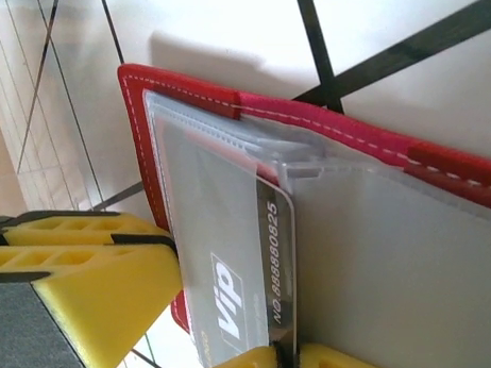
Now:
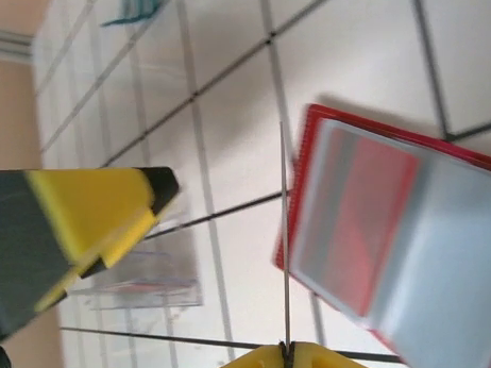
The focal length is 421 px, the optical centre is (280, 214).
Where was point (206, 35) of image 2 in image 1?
out of view
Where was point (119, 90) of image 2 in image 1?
[6, 32]
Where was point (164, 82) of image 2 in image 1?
[25, 15]
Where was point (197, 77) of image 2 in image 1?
[42, 1]
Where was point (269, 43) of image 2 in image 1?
out of view
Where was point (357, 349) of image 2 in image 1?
out of view
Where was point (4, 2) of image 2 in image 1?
out of view
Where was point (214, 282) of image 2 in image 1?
hidden
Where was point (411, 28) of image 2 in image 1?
out of view
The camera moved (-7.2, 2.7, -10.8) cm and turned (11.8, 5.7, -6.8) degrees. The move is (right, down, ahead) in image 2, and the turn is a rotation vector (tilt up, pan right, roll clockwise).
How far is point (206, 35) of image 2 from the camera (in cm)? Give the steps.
In image 1: out of view, so can't triangulate
Estimated depth: about 32.6 cm
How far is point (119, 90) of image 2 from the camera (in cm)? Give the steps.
In image 1: (6, 32)
Lens distortion: small
Corrected for the turn = (6, 32) rotated by (-11.8, -5.7, 6.8) degrees = (-15, 87)
Parallax in x = -15 - 119 = -134 px
Pixels from centre = -15 - 280 = -295 px
Depth = (focal length * move right - pixels from centre * move ahead) / parallax = (421 * (-7.2) - (-295) * (-10.8)) / (-134) = (-3031.2 - 3186) / (-134) = -6217.2 / (-134) = 46.4 cm
